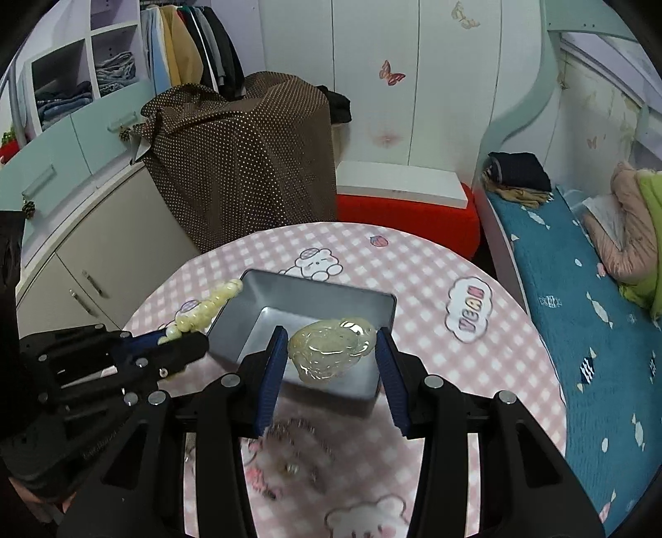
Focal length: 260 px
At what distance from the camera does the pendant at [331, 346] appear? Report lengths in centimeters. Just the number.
11.9

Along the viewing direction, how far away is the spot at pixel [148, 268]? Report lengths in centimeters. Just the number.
73.7

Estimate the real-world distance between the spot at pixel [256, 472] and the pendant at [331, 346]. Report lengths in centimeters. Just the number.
15.9

